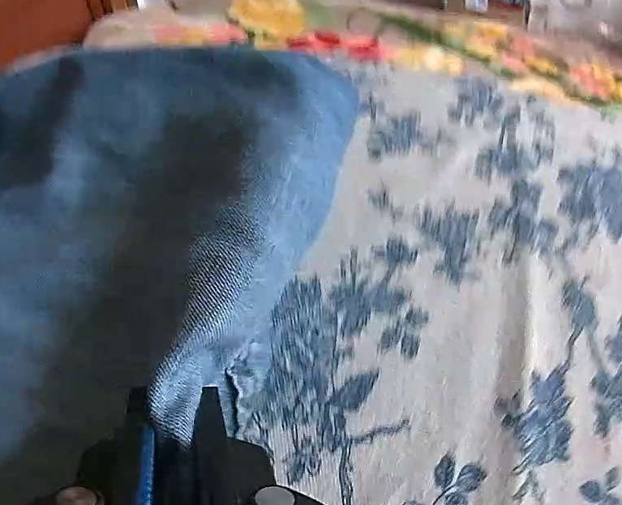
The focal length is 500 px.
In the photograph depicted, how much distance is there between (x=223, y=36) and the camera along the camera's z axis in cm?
97.9

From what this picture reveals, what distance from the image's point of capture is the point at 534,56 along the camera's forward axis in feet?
3.383

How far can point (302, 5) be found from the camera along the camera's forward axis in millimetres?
1158

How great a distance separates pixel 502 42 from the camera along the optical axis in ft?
3.491
